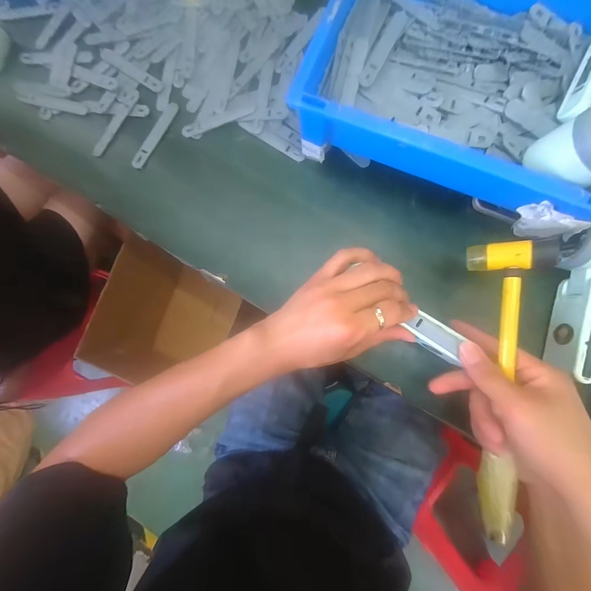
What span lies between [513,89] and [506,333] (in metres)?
0.23

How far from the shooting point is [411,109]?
10.61 inches

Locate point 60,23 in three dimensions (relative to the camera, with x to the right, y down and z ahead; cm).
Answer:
(-30.3, -35.1, 35.2)

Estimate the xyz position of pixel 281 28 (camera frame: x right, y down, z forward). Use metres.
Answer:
(-0.017, -0.332, 0.339)

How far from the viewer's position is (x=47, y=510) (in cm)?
21.1

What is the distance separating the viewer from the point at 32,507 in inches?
8.04

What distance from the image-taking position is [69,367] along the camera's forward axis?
0.65 metres

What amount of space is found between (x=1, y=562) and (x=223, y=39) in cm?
53.0

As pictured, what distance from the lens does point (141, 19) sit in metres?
0.34

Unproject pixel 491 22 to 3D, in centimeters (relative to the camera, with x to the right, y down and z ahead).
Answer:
(19.3, -26.9, 26.9)

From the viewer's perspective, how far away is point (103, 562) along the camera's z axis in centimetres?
22.7

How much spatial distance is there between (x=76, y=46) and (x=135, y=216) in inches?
9.52

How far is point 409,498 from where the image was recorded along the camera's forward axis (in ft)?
1.44

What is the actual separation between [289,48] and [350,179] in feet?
0.60

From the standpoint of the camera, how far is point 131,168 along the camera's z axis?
331mm

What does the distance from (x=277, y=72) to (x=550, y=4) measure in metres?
0.28

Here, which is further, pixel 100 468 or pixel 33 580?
pixel 100 468

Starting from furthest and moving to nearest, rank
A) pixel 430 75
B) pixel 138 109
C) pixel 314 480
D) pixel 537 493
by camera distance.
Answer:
pixel 314 480, pixel 138 109, pixel 430 75, pixel 537 493

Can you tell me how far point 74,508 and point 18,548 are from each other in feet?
0.12

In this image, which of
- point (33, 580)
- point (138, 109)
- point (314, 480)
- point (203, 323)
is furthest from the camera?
point (203, 323)

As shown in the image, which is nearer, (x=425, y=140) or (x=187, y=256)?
(x=425, y=140)

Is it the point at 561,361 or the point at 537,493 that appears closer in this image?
the point at 537,493

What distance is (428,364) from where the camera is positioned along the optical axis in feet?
1.03
